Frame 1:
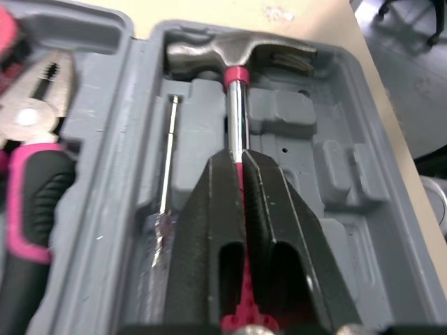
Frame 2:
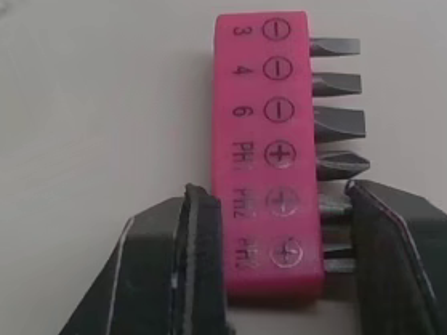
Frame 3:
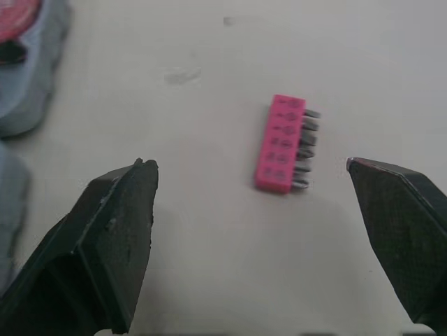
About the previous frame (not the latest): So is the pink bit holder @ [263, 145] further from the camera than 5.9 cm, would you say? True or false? True
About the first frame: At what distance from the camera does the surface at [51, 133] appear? 11.3 cm
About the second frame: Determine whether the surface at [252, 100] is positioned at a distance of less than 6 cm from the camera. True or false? False
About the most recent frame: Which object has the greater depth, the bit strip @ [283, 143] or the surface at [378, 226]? The bit strip @ [283, 143]
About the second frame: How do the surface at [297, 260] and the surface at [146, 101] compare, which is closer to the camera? The surface at [297, 260]
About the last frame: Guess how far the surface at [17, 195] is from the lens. 12.0 cm
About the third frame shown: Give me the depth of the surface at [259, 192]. 12.0 cm
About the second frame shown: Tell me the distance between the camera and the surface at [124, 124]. 11.5 cm
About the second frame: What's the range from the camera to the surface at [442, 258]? 6.9 cm
